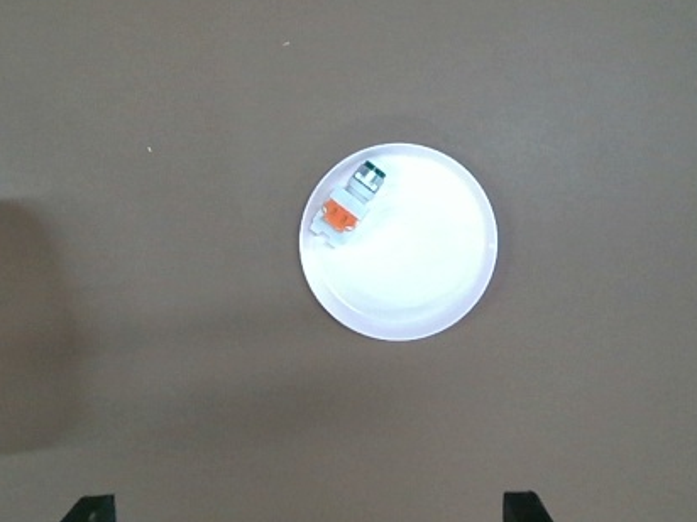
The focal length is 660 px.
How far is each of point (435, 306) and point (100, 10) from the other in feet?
1.411

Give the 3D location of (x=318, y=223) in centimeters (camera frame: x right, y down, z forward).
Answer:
(-2.7, -3.4, 60.9)

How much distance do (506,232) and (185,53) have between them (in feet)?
1.153

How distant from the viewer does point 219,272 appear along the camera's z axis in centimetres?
64.1

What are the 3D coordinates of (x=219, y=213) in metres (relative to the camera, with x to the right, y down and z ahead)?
(-0.125, -0.046, 0.638)

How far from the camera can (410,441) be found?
63.8cm

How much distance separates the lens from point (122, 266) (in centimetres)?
64.8

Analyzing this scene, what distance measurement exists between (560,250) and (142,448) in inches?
17.95

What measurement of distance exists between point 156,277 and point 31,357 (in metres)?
0.155

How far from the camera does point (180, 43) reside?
0.629 m

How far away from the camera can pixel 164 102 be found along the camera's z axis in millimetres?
634

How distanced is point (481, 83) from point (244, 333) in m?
0.329

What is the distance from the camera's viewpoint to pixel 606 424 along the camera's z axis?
2.045 feet

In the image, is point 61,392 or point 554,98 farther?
point 61,392

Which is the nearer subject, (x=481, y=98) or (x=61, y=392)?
(x=481, y=98)

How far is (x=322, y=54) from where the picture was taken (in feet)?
2.035

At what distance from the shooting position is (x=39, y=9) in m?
0.636

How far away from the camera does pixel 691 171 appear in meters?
0.602

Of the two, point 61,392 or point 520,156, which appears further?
point 61,392

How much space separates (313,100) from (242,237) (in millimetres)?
148

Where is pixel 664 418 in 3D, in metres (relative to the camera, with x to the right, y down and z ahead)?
(0.302, 0.151, 0.619)
